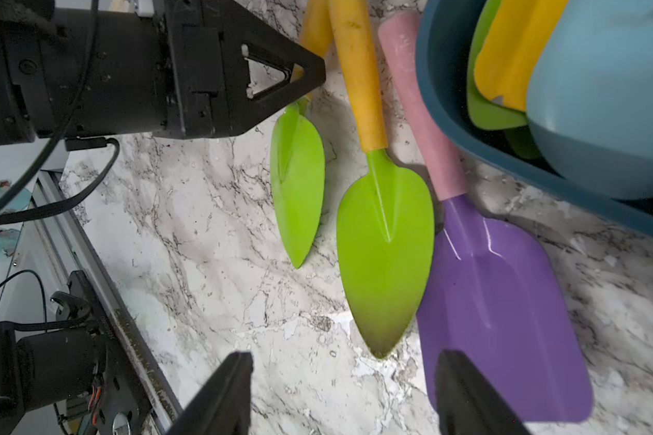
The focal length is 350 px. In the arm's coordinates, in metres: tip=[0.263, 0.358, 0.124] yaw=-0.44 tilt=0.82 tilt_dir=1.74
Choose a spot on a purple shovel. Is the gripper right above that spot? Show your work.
Purple shovel: pixel (497, 309)
Spot straight below the gripper: (444, 313)
Gap right in the picture: about 0.026 m
Gap up in the picture: about 0.003 m
Picture right, in the arm's axes = (cos(yaw), sin(yaw)) = (cos(-0.44), sin(-0.44)) = (0.905, -0.426)
Picture up, in the arm's axes = (-sin(yaw), cos(yaw)) = (0.426, 0.905)
Move = gap right * picture right + gap up * picture up = 0.026 * (0.905, -0.426) + 0.003 * (0.426, 0.905) = (0.025, -0.008) m
Goal = tip + move = (0.263, 0.358) + (0.025, -0.008) = (0.288, 0.350) m
Length of the move = sqrt(0.025^2 + (-0.008)^2) = 0.026 m
Lined up (within 0.02 m)? 0.026 >= 0.02, so no
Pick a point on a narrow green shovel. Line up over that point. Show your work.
Narrow green shovel: pixel (298, 176)
Spot straight below the gripper: (444, 313)
Gap right in the picture: about -0.092 m
Gap up in the picture: about 0.076 m
Picture right, in the arm's axes = (cos(yaw), sin(yaw)) = (cos(-0.44), sin(-0.44)) = (0.905, -0.426)
Picture up, in the arm's axes = (-sin(yaw), cos(yaw)) = (0.426, 0.905)
Move = gap right * picture right + gap up * picture up = -0.092 * (0.905, -0.426) + 0.076 * (0.426, 0.905) = (-0.051, 0.108) m
Goal = tip + move = (0.263, 0.358) + (-0.051, 0.108) = (0.212, 0.466) m
Length of the move = sqrt((-0.051)^2 + 0.108^2) = 0.119 m
Lined up already (within 0.02 m)? 0.119 >= 0.02, so no
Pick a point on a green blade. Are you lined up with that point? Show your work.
Green blade: pixel (488, 105)
Spot straight below the gripper: (444, 313)
Gap right in the picture: about 0.033 m
Gap up in the picture: about 0.091 m
Picture right, in the arm's axes = (cos(yaw), sin(yaw)) = (cos(-0.44), sin(-0.44)) = (0.905, -0.426)
Picture up, in the arm's axes = (-sin(yaw), cos(yaw)) = (0.426, 0.905)
Move = gap right * picture right + gap up * picture up = 0.033 * (0.905, -0.426) + 0.091 * (0.426, 0.905) = (0.069, 0.068) m
Goal = tip + move = (0.263, 0.358) + (0.069, 0.068) = (0.332, 0.426) m
Length of the move = sqrt(0.069^2 + 0.068^2) = 0.097 m
Lined up (within 0.02 m)? 0.097 >= 0.02, so no
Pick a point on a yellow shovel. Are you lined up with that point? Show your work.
Yellow shovel: pixel (534, 3)
Spot straight below the gripper: (444, 313)
Gap right in the picture: about 0.055 m
Gap up in the picture: about 0.133 m
Picture right, in the arm's axes = (cos(yaw), sin(yaw)) = (cos(-0.44), sin(-0.44)) = (0.905, -0.426)
Picture up, in the arm's axes = (-sin(yaw), cos(yaw)) = (0.426, 0.905)
Move = gap right * picture right + gap up * picture up = 0.055 * (0.905, -0.426) + 0.133 * (0.426, 0.905) = (0.106, 0.097) m
Goal = tip + move = (0.263, 0.358) + (0.106, 0.097) = (0.369, 0.455) m
Length of the move = sqrt(0.106^2 + 0.097^2) = 0.144 m
Lined up (within 0.02 m)? 0.144 >= 0.02, so no
